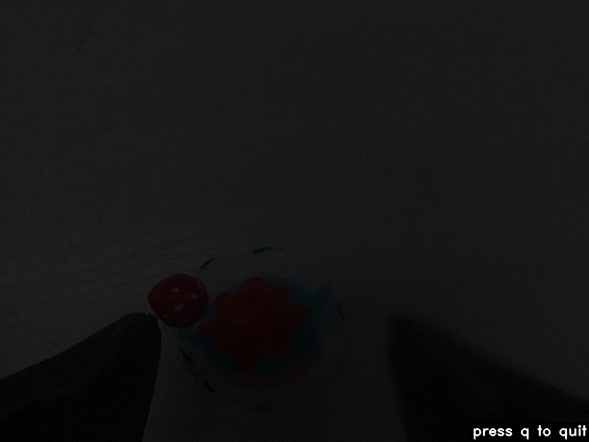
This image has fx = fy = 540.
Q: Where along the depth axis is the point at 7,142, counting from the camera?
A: approximately 0.182 metres
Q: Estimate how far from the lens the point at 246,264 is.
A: approximately 0.133 metres
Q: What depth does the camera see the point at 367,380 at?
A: approximately 0.179 metres
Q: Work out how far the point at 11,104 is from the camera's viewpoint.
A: approximately 0.184 metres
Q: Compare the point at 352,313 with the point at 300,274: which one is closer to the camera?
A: the point at 300,274
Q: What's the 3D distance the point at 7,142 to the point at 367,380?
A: approximately 0.147 metres
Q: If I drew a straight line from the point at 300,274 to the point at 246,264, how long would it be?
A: approximately 0.014 metres
